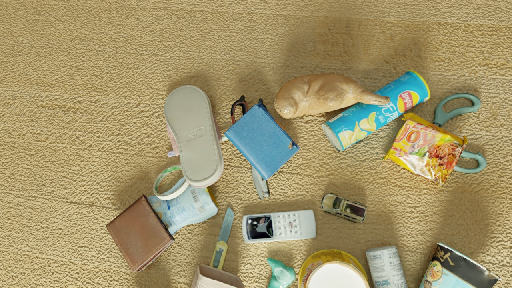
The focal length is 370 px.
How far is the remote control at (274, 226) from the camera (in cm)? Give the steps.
Edges: (241, 229), (315, 223)
Actual size across the view ≈ 15.0 cm
Size in pixels = √((315 - 241)² + (229 - 223)²) = 74 px
Depth = focal length · actual size / size in pixels = 370 · 15.0 / 74 = 75.0 cm
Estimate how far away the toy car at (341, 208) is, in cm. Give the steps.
Edges: (321, 199), (366, 215)
Actual size across the view ≈ 9.3 cm
Size in pixels = √((366 - 321)² + (215 - 199)²) = 48 px
Depth = focal length · actual size / size in pixels = 370 · 9.3 / 48 = 71.7 cm
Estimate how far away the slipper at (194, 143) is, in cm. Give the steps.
Edges: (179, 87), (210, 185)
Actual size across the view ≈ 22.0 cm
Size in pixels = √((210 - 179)² + (185 - 87)²) = 103 px
Depth = focal length · actual size / size in pixels = 370 · 22.0 / 103 = 79.0 cm
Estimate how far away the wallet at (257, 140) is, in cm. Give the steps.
Edges: (241, 116), (284, 164)
Actual size across the view ≈ 13.2 cm
Size in pixels = √((284 - 241)² + (164 - 116)²) = 64 px
Depth = focal length · actual size / size in pixels = 370 · 13.2 / 64 = 76.3 cm
